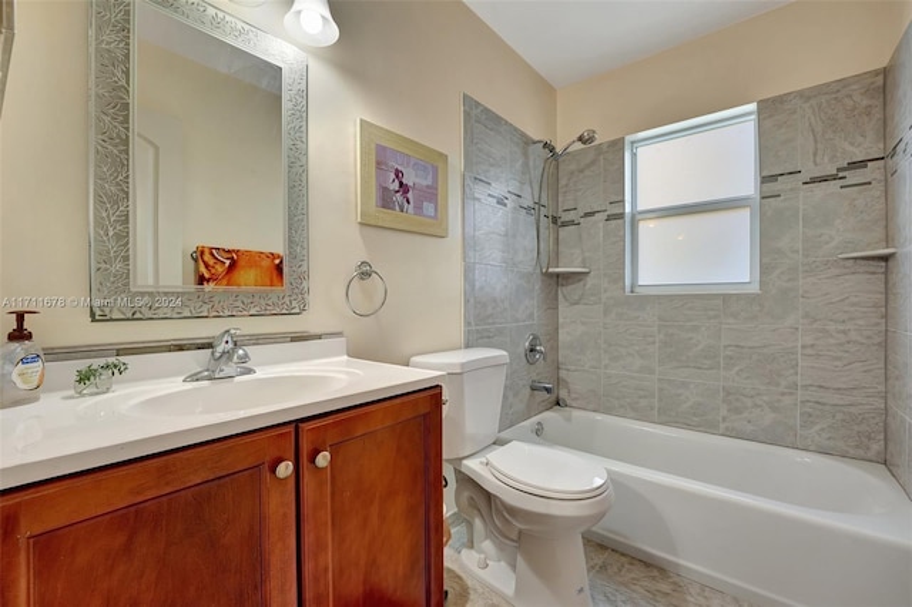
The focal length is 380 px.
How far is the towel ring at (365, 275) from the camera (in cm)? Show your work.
Opposite edges: (365, 260), (365, 318)
Actual size ≈ 21.7 cm
Apparent size = 318 - 260 = 58 px
Distance = focal length * actual size / apparent size = 380 * 21.7 / 58 = 142.2 cm
